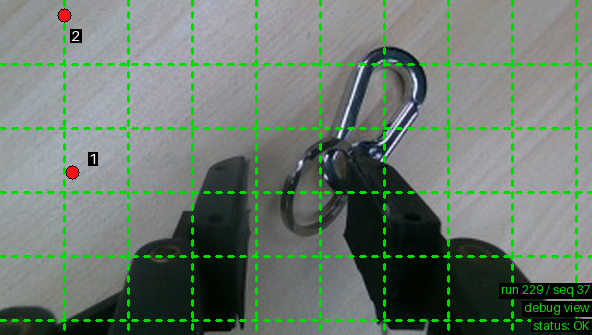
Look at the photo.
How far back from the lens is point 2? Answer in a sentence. The camera is 4.1 inches from point 2.
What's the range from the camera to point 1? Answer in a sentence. It's 4.2 inches away.
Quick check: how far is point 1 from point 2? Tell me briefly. 1.7 inches or so.
